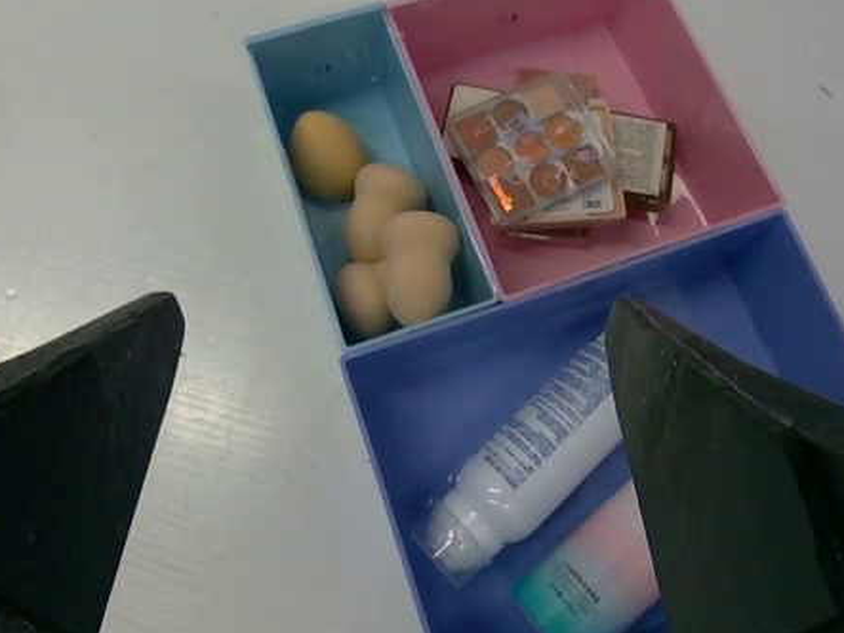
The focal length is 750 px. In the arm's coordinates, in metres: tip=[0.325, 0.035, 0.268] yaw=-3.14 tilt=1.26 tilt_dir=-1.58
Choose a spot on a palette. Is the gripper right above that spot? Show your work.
Palette: at (530, 147)
Going straight down, the gripper lands at: (393, 441)
Offset right in the image ~ 0.068 m
Offset up in the image ~ 0.143 m
Image right, in the arm's axes = (cos(yaw), sin(yaw)) = (cos(-3.14), sin(-3.14)) = (-1.000, -0.002)
Image up, in the arm's axes = (-sin(yaw), cos(yaw)) = (0.002, -1.000)
Move = offset right * image right + offset up * image up = 0.068 * (-1.000, -0.002) + 0.143 * (0.002, -1.000) = (-0.068, -0.143) m
New position = tip + move = (0.325, 0.035) + (-0.068, -0.143) = (0.257, -0.108) m
Distance to move = sqrt((-0.068)**2 + (-0.143)**2) = 0.158 m
Lined up (within 0.02 m)? 0.158 >= 0.02, so no
